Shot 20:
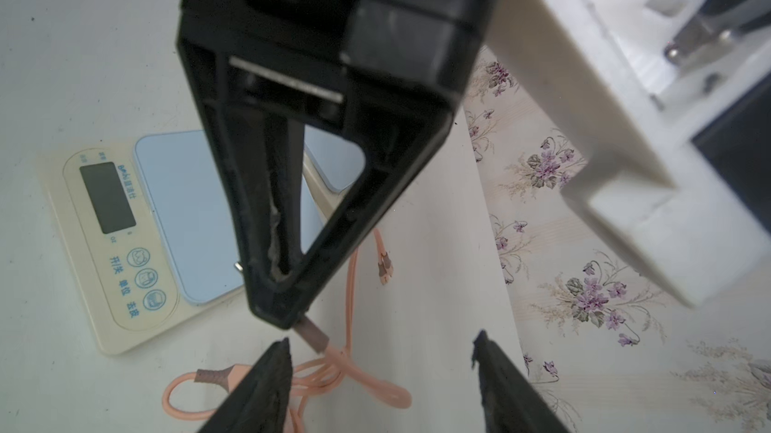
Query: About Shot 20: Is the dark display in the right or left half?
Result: left
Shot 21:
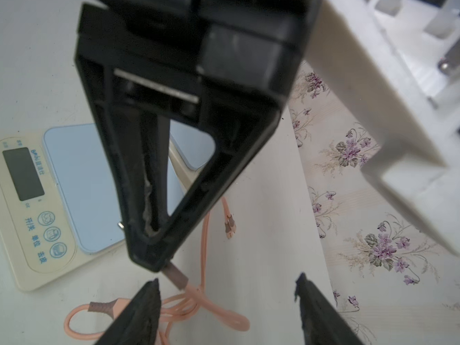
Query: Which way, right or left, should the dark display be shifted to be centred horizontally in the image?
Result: right
